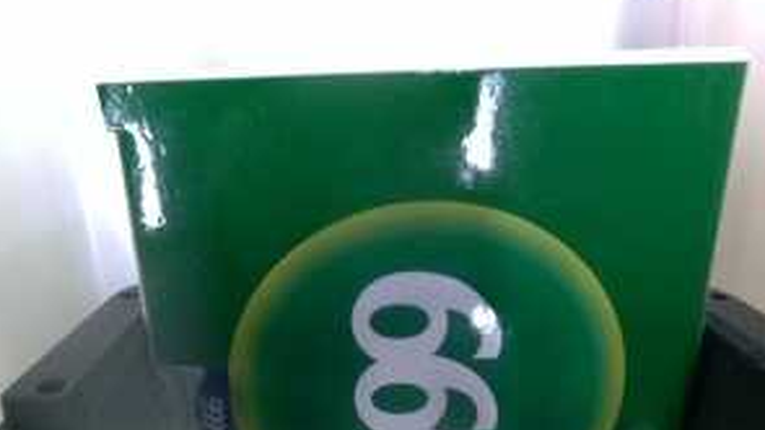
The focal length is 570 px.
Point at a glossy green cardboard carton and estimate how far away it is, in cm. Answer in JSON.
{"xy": [426, 234], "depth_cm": 6.6}
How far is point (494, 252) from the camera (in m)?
0.066
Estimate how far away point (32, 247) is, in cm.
16.1
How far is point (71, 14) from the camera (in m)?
0.140
